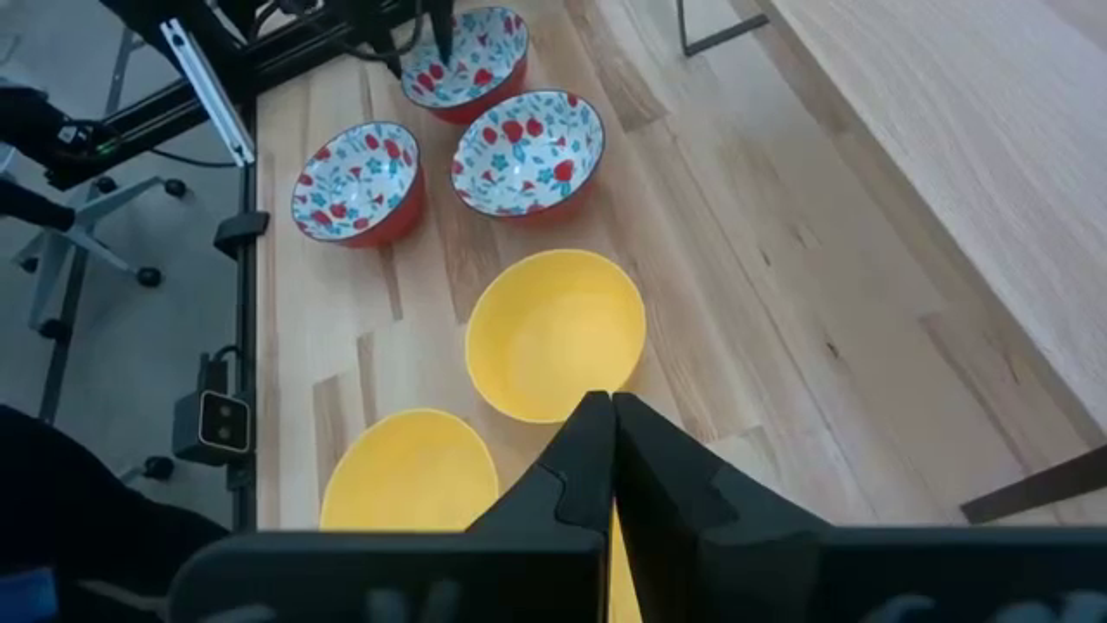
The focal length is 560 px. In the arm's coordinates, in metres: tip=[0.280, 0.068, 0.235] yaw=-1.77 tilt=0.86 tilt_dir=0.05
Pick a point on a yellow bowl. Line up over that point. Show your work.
Yellow bowl: at (556, 336)
Spot straight below the gripper: (691, 533)
Error right in the picture ≈ -0.081 m
Error up in the picture ≈ 0.134 m
Picture right, in the arm's axes = (cos(yaw), sin(yaw)) = (cos(-1.77), sin(-1.77)) = (-0.198, -0.980)
Picture up, in the arm's axes = (-sin(yaw), cos(yaw)) = (0.980, -0.198)
Move = error right × picture right + error up × picture up = -0.081 × (-0.198, -0.980) + 0.134 × (0.980, -0.198) = (0.147, 0.053) m
Target = tip + move = (0.280, 0.068) + (0.147, 0.053) = (0.427, 0.121) m
Length of the move = √(0.147² + 0.053²) = 0.156 m
Lined up to begin with (within 0.02 m)? 0.156 ≥ 0.02, so no
